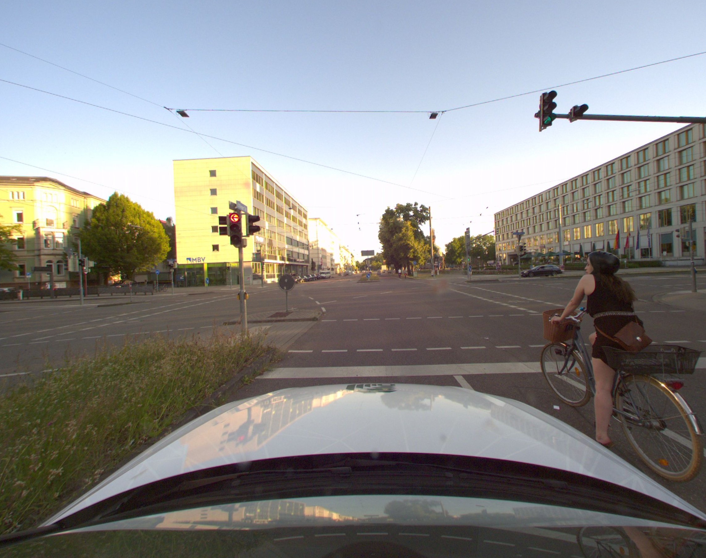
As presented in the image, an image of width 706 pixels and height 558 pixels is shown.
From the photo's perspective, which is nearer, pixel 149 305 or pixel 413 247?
pixel 149 305

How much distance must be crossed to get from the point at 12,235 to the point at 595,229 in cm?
10840

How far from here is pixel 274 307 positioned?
14647mm

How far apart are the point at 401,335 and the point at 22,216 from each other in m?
66.5

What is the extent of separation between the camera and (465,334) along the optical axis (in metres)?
7.04

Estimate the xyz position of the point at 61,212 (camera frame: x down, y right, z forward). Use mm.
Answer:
(-10101, -44659, 48294)

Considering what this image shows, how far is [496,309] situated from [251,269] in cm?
4950

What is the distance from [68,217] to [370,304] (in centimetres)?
5893

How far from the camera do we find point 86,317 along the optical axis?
15.5 meters

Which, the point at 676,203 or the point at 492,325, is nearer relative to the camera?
the point at 492,325

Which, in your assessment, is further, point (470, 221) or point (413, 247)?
point (413, 247)

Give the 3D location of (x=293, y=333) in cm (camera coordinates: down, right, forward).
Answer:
(137, -150, 779)

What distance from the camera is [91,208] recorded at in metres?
53.5

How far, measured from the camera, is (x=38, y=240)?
46.2m

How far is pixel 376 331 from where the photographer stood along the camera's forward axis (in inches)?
307

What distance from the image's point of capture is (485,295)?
52.5 ft

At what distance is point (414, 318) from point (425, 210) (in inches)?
2331

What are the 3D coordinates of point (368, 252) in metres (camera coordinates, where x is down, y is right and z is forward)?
(-4.10, 2.58, 46.23)

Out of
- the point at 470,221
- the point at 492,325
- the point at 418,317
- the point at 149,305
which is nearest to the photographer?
the point at 492,325

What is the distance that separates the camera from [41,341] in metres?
9.67

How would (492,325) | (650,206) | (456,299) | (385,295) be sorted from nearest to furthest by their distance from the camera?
(492,325)
(456,299)
(385,295)
(650,206)

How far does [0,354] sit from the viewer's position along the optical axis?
8.12 metres

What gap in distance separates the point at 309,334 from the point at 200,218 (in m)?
54.9
